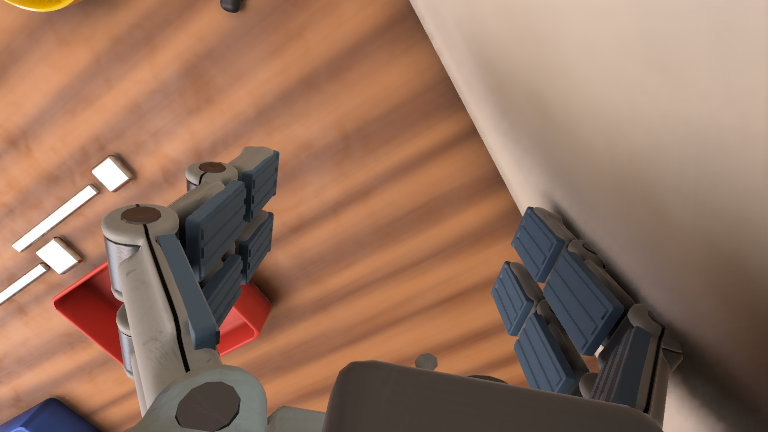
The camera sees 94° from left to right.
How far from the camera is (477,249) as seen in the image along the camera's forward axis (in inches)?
13.87

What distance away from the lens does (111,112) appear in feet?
1.028

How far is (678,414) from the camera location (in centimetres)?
13.2

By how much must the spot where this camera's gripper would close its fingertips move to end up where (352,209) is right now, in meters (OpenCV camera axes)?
(-0.034, -0.015, 0.191)

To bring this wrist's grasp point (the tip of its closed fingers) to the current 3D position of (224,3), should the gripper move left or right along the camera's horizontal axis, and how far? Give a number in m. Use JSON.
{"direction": "left", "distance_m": 0.122}

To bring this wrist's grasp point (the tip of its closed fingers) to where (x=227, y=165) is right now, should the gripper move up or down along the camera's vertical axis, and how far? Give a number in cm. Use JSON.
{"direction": "up", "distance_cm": 2.5}

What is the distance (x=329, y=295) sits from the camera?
0.384 meters

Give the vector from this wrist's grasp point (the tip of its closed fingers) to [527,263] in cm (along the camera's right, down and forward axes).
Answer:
(5.2, 1.0, -1.0)

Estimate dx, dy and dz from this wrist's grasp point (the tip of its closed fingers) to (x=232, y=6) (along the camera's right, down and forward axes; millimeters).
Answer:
(-117, -165, 116)

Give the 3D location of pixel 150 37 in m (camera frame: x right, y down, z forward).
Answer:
(-0.187, -0.143, 0.287)

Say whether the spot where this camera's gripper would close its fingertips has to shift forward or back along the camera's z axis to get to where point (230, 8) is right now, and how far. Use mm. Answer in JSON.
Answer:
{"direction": "forward", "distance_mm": 117}

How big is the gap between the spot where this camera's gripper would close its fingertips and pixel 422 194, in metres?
0.187

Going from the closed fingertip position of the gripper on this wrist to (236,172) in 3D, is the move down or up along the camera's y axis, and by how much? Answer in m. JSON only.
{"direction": "up", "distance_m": 0.023}

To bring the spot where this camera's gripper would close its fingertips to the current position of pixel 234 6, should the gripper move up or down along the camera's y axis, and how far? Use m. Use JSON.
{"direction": "up", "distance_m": 0.165}

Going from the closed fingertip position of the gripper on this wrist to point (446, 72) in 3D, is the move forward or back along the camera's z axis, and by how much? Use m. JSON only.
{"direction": "forward", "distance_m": 0.138}

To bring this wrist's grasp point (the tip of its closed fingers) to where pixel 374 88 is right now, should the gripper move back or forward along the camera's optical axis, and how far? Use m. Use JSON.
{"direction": "forward", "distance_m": 0.145}

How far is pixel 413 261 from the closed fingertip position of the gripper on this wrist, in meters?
0.217
